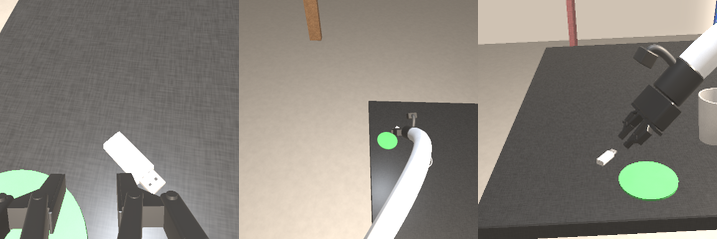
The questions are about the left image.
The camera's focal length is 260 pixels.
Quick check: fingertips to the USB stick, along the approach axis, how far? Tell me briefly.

The approach depth from the fingertips to the USB stick is about 4 centimetres.

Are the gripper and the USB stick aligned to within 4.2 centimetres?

Yes

